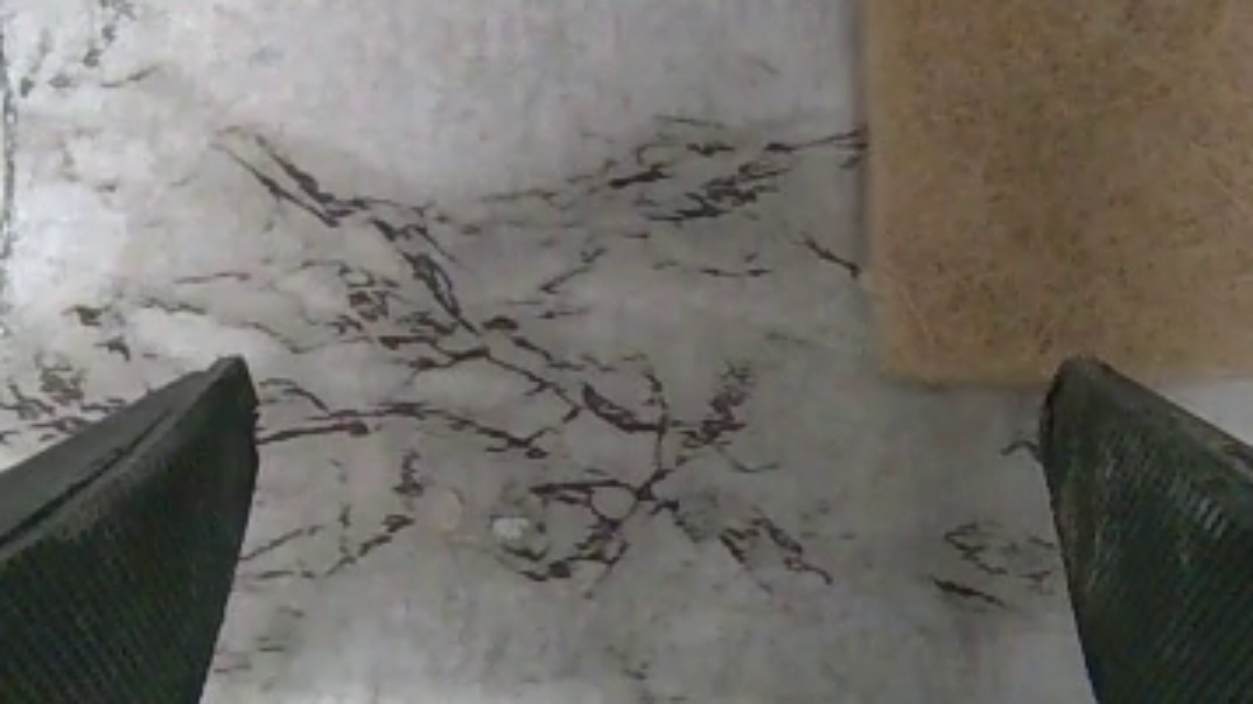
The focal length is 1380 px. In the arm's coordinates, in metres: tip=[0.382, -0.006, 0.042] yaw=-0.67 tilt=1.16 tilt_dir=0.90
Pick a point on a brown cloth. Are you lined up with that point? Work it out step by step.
Brown cloth: at (1233, 26)
Spot straight below the gripper: (628, 446)
Gap right in the image: about 0.080 m
Gap up in the image: about 0.055 m
Image right, in the arm's axes = (cos(yaw), sin(yaw)) = (cos(-0.67), sin(-0.67)) = (0.784, -0.621)
Image up, in the arm's axes = (-sin(yaw), cos(yaw)) = (0.621, 0.784)
Move = gap right * image right + gap up * image up = 0.080 * (0.784, -0.621) + 0.055 * (0.621, 0.784) = (0.097, -0.007) m
Target = tip + move = (0.382, -0.006) + (0.097, -0.007) = (0.479, -0.013) m
Distance to move = sqrt(0.097^2 + (-0.007)^2) = 0.097 m
Lined up (within 0.02 m)? 0.097 >= 0.02, so no
